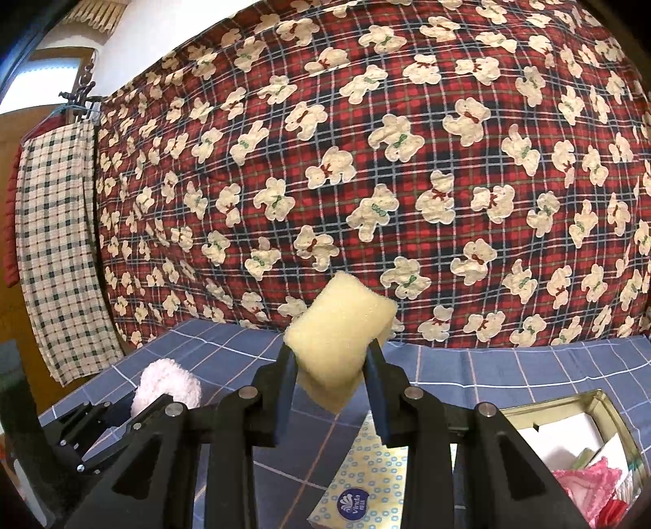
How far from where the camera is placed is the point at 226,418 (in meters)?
0.063

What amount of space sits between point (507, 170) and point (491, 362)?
0.293 meters

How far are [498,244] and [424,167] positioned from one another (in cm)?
15.6

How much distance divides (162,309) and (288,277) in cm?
48.3

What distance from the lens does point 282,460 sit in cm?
21.0

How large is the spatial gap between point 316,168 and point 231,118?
215mm

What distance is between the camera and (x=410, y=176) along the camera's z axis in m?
0.307

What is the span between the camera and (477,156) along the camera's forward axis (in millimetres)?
270

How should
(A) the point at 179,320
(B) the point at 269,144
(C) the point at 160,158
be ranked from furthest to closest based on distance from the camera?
(A) the point at 179,320
(C) the point at 160,158
(B) the point at 269,144

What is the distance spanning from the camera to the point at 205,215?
43.0cm

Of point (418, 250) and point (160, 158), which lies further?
point (160, 158)

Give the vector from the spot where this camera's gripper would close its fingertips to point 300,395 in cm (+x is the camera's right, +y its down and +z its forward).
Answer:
(-3.9, 11.7, 17.9)

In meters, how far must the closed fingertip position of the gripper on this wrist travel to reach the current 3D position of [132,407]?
0.180

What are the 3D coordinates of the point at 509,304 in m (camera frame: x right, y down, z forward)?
(0.299, 0.039, 0.333)

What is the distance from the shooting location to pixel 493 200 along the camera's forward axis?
28.5 centimetres

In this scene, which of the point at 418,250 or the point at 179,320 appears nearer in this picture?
the point at 418,250

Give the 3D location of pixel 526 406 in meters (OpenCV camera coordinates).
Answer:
(0.208, 0.132, 0.175)

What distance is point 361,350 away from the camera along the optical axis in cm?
11.2

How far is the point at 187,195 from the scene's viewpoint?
434 millimetres

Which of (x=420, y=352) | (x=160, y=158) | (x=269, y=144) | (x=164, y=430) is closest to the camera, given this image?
(x=164, y=430)

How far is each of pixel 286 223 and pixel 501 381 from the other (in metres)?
0.408

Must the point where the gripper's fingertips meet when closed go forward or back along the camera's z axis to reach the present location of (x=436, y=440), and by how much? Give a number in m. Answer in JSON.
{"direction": "back", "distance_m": 0.075}

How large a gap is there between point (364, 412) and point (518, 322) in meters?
0.304

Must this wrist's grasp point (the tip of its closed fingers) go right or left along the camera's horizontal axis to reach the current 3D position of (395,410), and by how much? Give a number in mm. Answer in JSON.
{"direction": "right", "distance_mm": 20}

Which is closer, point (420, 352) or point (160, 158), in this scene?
point (420, 352)

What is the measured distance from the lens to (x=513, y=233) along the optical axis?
0.959 ft

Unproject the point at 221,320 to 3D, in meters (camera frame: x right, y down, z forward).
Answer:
(-0.255, 0.095, 0.557)
